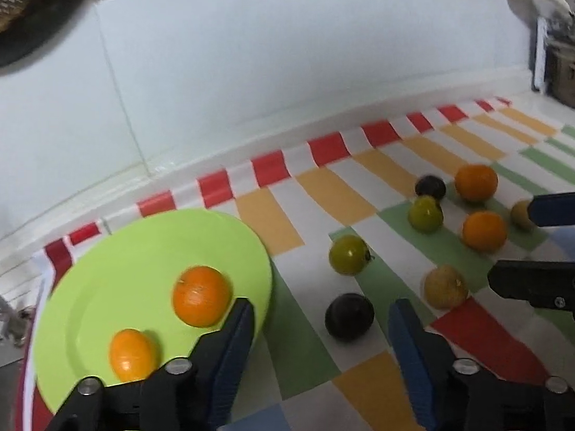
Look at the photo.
Is the green fruit at (349, 254) small enough across to fit a 1 centimetre opening?
Nope
Across, is the dark fruit at (349, 315) bigger than 1 centimetre?
Yep
Distance of the small orange at (201, 294) from the lens in centimetres?
Maybe 18.3 centimetres.
